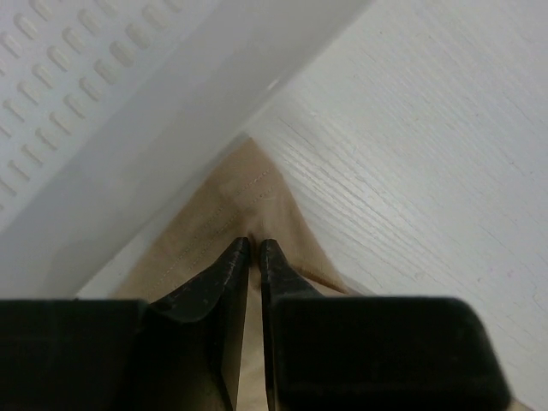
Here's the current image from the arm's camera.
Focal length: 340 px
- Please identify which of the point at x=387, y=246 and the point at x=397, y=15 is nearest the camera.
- the point at x=397, y=15
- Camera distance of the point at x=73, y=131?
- 0.143 m
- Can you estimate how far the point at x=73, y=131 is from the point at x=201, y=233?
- 0.070 m
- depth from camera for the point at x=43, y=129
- 0.142 m
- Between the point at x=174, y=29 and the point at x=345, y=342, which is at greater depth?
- the point at x=174, y=29
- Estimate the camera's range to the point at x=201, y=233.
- 0.155 m
